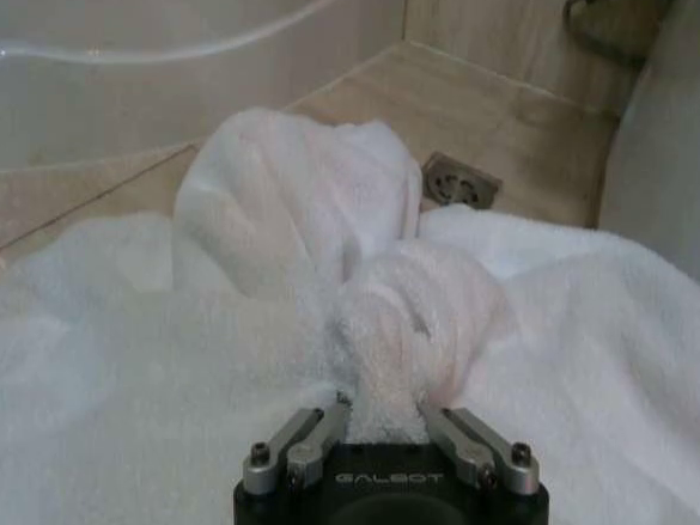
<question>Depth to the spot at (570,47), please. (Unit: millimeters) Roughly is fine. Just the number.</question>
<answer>700</answer>
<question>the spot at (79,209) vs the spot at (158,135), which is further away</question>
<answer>spot at (158,135)</answer>
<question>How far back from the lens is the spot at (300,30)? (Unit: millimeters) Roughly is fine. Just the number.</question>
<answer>584</answer>
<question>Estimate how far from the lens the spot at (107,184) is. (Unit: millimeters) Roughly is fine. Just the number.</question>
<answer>450</answer>
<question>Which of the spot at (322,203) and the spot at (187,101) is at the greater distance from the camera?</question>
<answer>spot at (187,101)</answer>
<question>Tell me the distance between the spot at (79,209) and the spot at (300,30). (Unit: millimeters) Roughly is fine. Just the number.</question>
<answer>347</answer>
